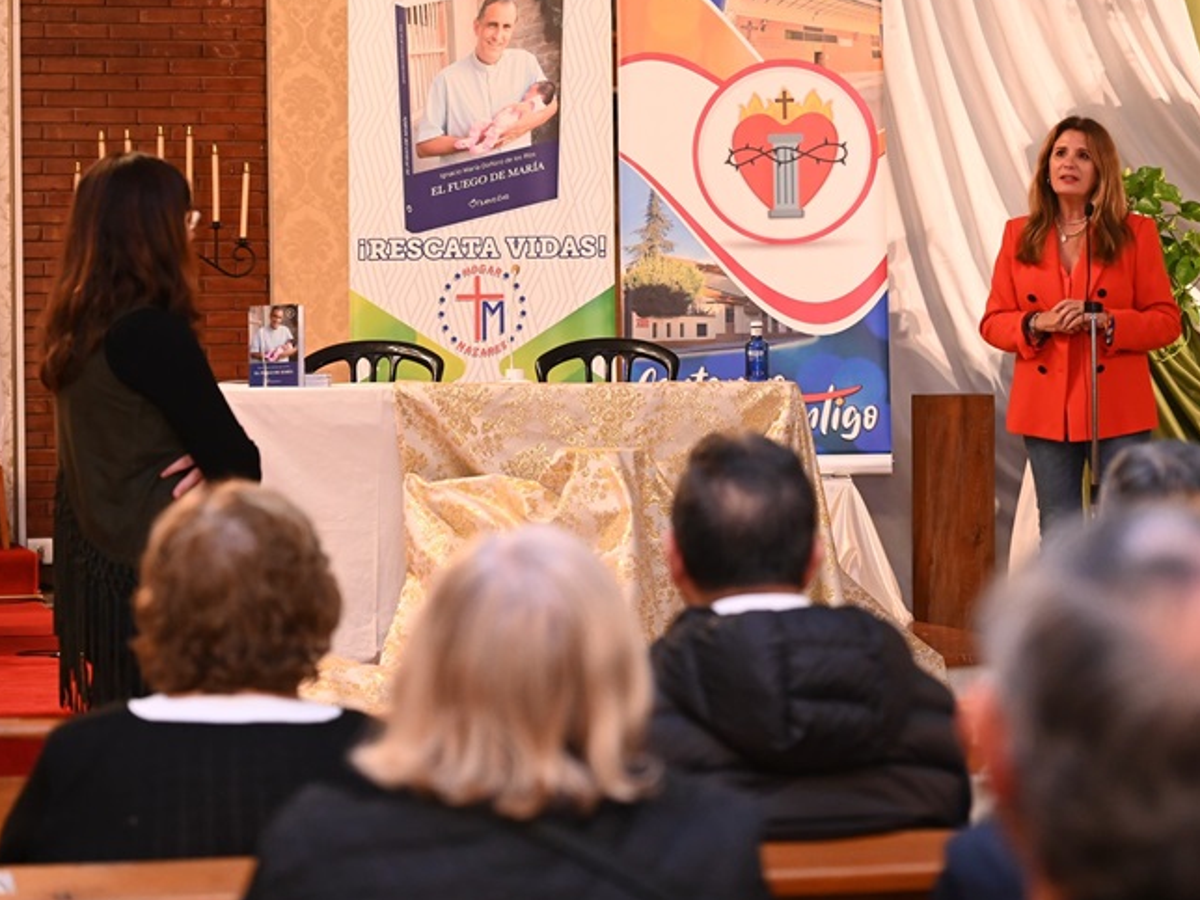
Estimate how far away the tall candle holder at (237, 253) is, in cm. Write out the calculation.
Endpoints: (200, 249), (250, 274)
True span ≈ 24.0 cm
Span in pixels = sqrt((250 - 200)^2 + (274 - 249)^2) = 56 px
Focal length ≈ 2050 px
Distance from the camera = focal length * true span / span in pixels = 2050 * 24.0 / 56 = 878.6 cm
